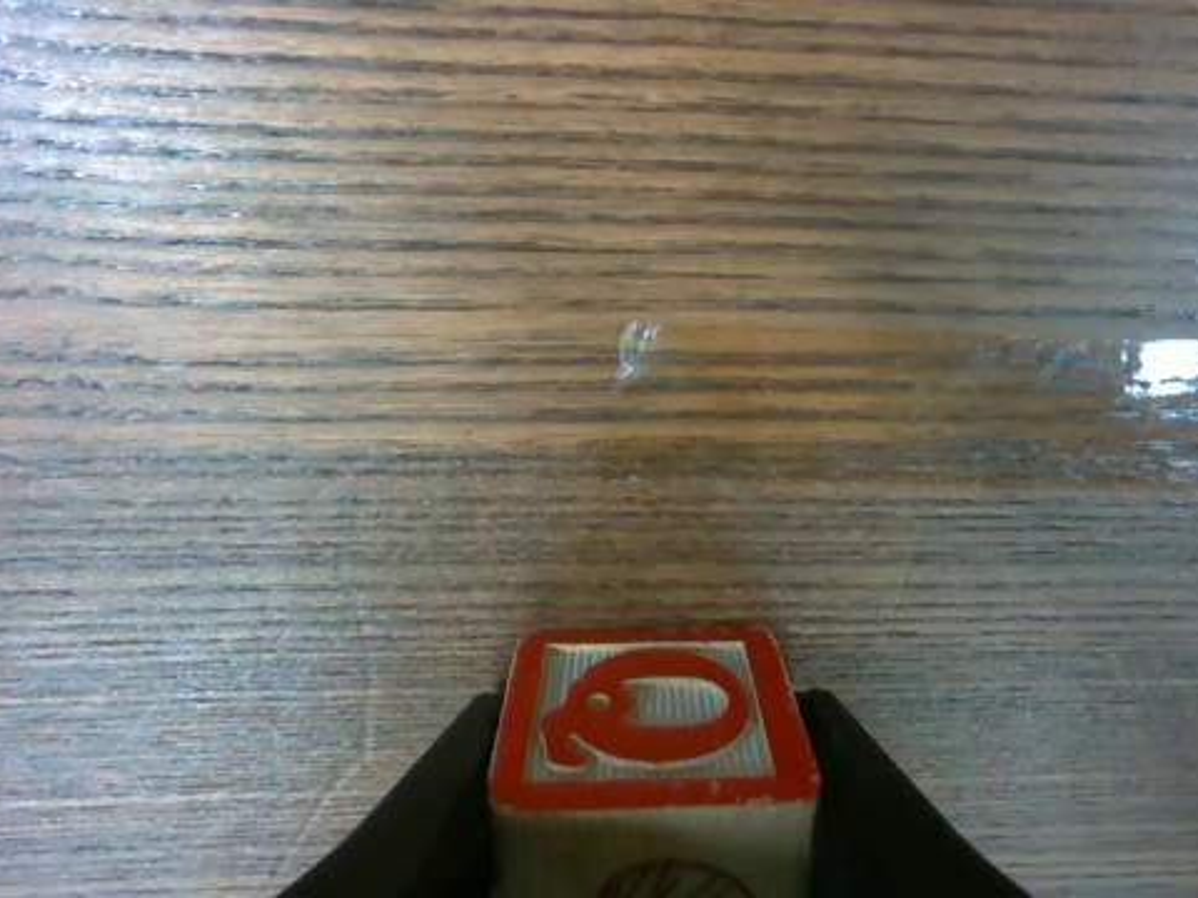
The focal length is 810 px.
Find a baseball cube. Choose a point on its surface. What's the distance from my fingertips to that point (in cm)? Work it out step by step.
Where the fingertips would meet: pixel (652, 737), depth ≈ 9.5 cm
Baseball cube: pixel (652, 764), depth ≈ 7.2 cm
Ahead = object depth − fingertip depth = 7.2 − 9.5 = -2.3 cm
Right of the fingertips ≈ 0.0 cm
Down from the fingertips ≈ -0.6 cm
Total distance = √(ahead² + right² + down²) = √((-2.3)² + 0.0² + (-0.6)²) = 2.4 cm
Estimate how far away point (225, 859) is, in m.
0.10
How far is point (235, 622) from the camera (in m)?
0.09
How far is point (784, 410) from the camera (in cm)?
9.0
